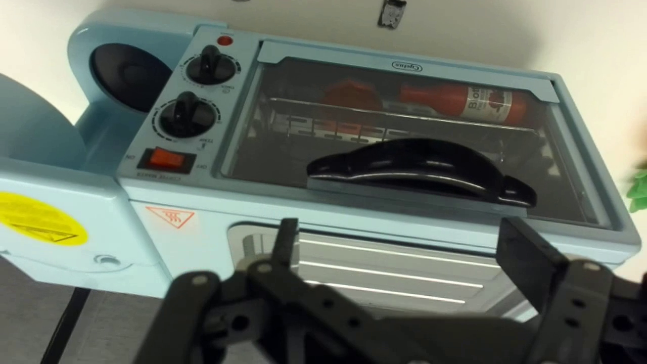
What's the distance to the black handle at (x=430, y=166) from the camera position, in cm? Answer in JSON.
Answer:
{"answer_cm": 21}
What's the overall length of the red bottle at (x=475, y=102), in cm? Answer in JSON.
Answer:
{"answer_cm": 10}
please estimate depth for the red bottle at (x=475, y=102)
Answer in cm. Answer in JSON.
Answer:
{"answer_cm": 30}
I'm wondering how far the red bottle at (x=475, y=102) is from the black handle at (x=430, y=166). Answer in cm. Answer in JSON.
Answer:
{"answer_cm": 12}
